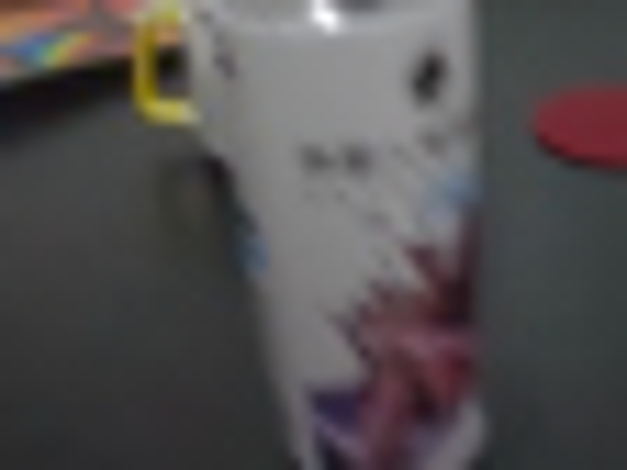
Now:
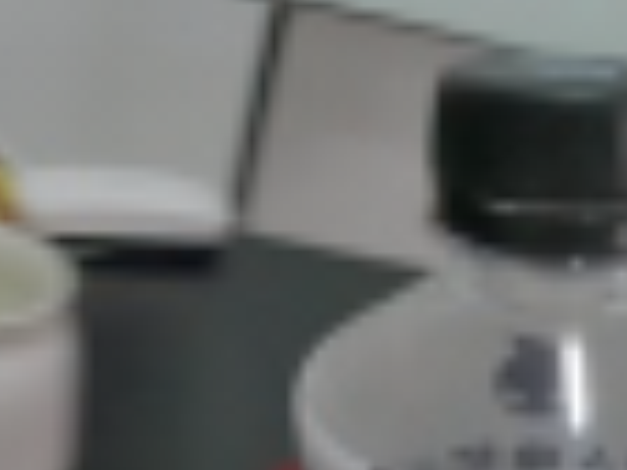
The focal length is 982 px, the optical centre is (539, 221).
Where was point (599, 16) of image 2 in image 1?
out of view
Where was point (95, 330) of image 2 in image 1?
hidden
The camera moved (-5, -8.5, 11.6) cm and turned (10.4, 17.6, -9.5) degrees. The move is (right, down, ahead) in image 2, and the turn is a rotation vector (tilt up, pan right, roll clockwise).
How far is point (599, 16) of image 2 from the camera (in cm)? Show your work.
Same point in image 1: out of view, so can't triangulate
Depth ≈ 91.6 cm
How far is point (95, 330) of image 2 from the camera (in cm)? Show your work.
Same point in image 1: hidden, so can't triangulate
Depth ≈ 45.0 cm
